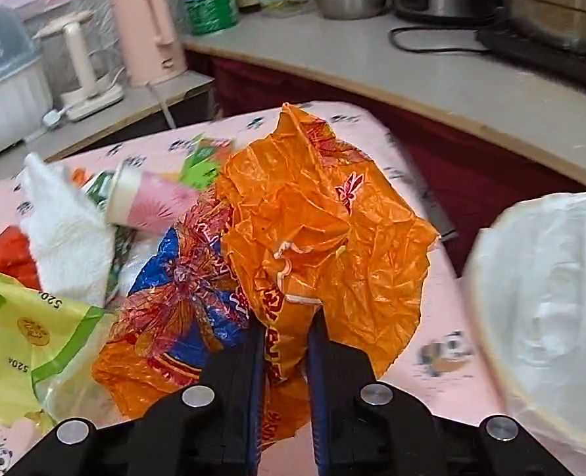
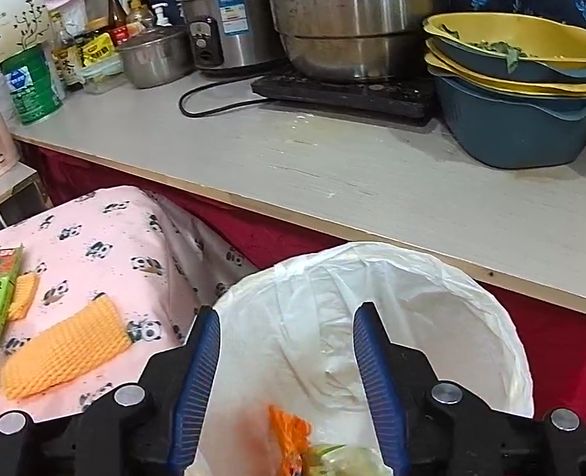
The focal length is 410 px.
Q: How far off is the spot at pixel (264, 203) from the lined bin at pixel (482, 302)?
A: 23.4 cm
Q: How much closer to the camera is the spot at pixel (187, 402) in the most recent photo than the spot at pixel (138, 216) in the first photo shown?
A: 19.5 cm
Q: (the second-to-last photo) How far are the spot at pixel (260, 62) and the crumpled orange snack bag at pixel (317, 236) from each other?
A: 66.4 cm
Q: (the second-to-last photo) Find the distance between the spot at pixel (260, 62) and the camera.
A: 69.3 cm
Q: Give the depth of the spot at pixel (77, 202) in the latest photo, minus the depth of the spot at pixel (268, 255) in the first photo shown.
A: 42.7 cm
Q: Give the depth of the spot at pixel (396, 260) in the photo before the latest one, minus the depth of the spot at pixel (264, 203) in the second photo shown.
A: -29.7 cm
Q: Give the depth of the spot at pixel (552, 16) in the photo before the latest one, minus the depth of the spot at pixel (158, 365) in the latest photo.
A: 33.5 cm
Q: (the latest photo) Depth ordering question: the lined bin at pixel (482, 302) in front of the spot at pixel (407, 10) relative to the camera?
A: yep
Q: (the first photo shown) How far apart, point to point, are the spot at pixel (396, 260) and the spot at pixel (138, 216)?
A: 21.3 cm
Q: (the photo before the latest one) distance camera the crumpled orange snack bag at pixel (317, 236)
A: 11.4 cm
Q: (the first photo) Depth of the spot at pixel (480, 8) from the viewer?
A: 66.8 cm
